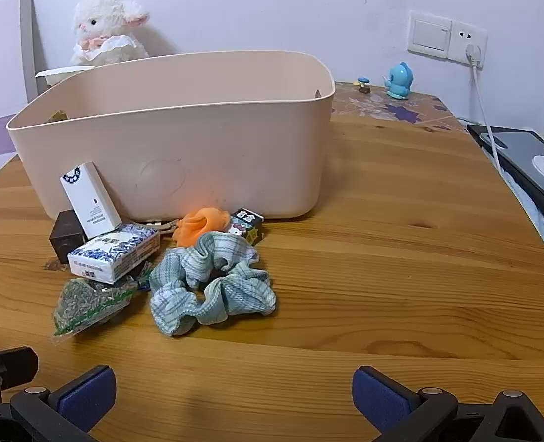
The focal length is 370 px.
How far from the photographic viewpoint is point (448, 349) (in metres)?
0.230

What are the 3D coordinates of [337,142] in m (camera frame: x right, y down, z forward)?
(0.086, -0.104, 0.476)

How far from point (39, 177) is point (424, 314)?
341mm

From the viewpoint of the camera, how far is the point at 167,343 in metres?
0.232

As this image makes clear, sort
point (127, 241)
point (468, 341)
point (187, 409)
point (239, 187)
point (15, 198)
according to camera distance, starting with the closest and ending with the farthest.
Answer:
point (187, 409), point (468, 341), point (127, 241), point (239, 187), point (15, 198)

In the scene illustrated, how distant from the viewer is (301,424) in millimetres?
189

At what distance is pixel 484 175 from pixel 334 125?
0.222 m

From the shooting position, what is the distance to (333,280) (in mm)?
281

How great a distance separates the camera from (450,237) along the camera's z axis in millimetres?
329

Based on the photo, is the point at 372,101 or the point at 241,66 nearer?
the point at 241,66

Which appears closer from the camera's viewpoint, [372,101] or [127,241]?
[127,241]

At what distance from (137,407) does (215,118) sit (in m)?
0.200

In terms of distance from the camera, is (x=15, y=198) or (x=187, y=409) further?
(x=15, y=198)

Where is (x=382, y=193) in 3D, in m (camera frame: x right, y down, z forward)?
(0.117, -0.032, 0.384)

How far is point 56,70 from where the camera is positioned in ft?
1.709

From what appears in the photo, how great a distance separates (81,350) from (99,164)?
0.148m

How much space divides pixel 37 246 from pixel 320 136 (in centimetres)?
28.0

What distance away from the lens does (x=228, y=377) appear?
0.214 metres

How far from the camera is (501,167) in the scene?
23.20 inches

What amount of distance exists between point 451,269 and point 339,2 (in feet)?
1.855

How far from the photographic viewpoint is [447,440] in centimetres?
7.6

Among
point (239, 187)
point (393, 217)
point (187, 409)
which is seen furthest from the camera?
point (393, 217)

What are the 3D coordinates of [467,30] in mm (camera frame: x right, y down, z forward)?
(397, -403, 607)
